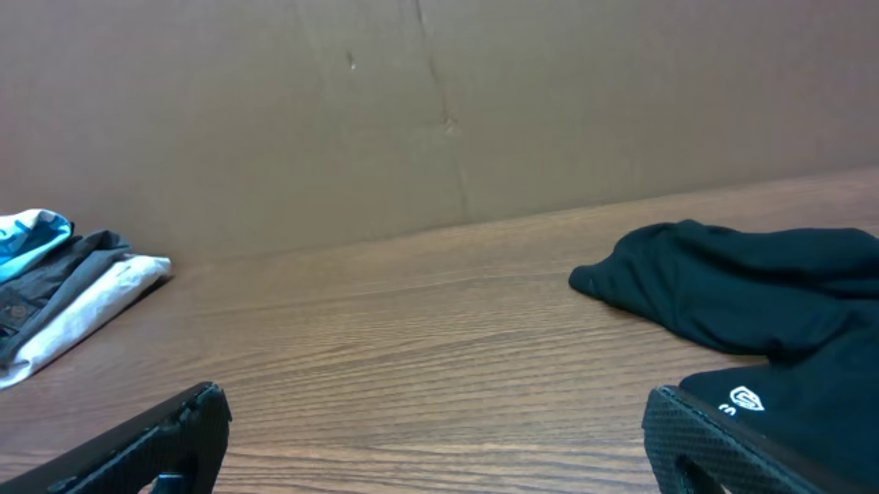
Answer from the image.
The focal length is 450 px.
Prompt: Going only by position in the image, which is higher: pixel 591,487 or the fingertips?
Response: the fingertips

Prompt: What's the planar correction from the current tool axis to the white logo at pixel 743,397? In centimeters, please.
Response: 18.6 centimeters right, 12.4 centimeters down

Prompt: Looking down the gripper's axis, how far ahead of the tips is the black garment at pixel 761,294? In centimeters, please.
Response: about 22.2 centimeters

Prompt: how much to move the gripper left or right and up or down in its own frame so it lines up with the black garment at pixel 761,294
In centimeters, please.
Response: 24.8 centimeters right, 10.4 centimeters down

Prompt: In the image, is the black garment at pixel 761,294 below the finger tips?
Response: no

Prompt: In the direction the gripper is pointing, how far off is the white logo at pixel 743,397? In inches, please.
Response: about 5.3 inches

